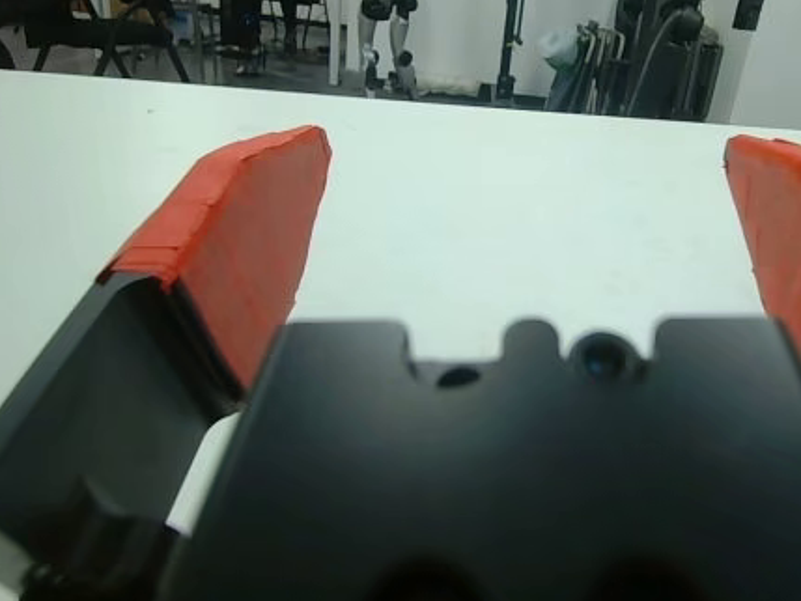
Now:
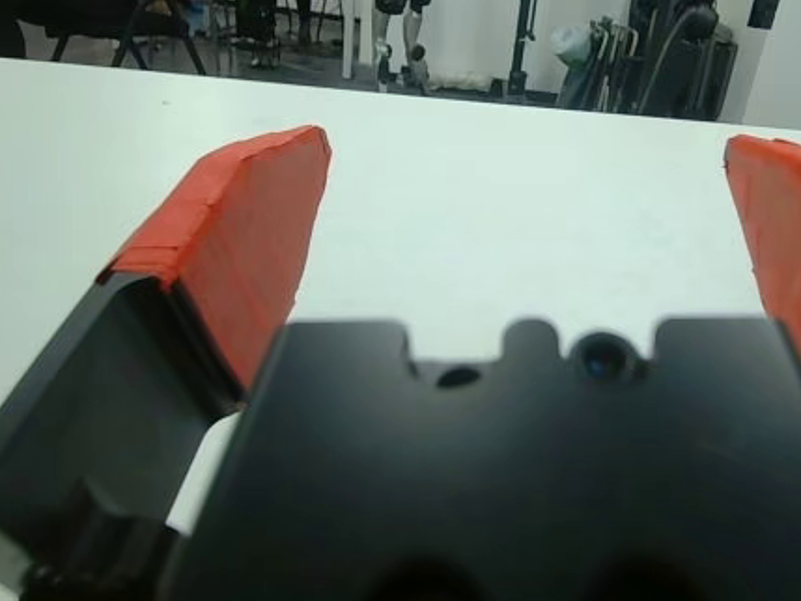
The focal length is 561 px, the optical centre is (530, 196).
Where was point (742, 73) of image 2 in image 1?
[728, 75]
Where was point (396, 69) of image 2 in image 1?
[384, 75]
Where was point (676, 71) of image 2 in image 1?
[663, 73]
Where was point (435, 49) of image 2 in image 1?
[423, 54]
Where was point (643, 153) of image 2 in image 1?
[634, 154]
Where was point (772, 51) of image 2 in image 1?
[757, 52]
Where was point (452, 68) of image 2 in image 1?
[440, 73]
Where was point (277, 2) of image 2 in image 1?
[262, 10]
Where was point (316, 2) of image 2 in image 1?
[302, 9]
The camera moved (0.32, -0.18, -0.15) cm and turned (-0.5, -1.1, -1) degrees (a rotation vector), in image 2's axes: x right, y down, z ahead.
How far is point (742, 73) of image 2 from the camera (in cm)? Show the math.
In image 1: (728, 75)
Lens distortion: small
Corrected for the turn = (728, 75) rotated by (0.5, 1.1, 1) degrees = (743, 73)
Shift in x = 743 - 742 = 1 px, too small to triangulate
Depth by eye ≈ 324.1 cm
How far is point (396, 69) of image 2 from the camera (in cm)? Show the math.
In image 1: (384, 75)
Lens distortion: small
Corrected for the turn = (384, 75) rotated by (0.5, 1.1, 1) degrees = (397, 68)
Shift in x = 397 - 396 = 1 px, too small to triangulate
Depth by eye ≈ 324.7 cm
